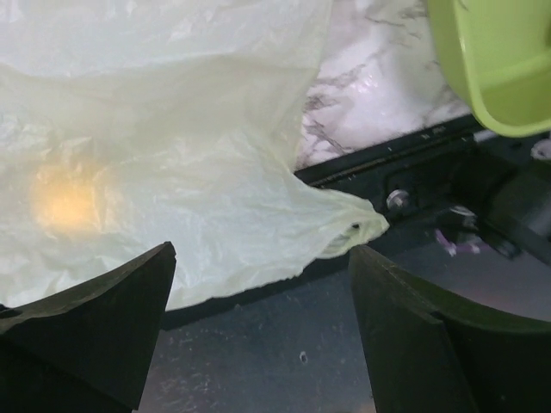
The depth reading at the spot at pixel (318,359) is 50.2 centimetres.
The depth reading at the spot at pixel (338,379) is 53.2 centimetres.
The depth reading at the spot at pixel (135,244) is 27.2 centimetres.
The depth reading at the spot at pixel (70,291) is 9.3 centimetres.
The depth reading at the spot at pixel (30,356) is 6.4 centimetres.
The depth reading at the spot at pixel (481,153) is 36.8 centimetres.
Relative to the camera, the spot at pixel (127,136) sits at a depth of 24.7 centimetres.
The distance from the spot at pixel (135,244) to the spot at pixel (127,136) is 8.6 centimetres.
